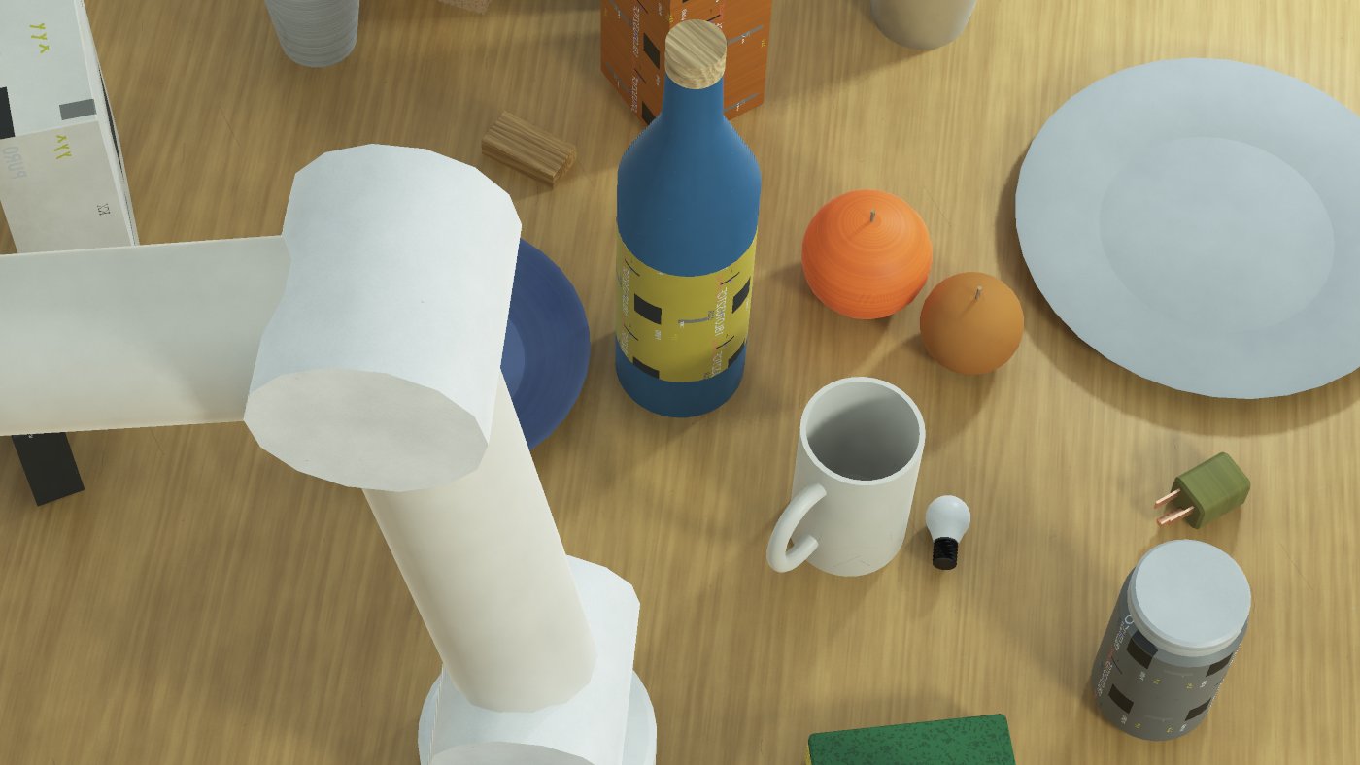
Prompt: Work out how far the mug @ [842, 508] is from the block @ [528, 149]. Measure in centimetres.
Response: Close to 34 cm.

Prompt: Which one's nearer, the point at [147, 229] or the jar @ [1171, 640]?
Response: The jar @ [1171, 640] is closer to the camera.

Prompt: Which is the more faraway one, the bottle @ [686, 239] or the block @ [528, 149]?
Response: The block, it's more distant.

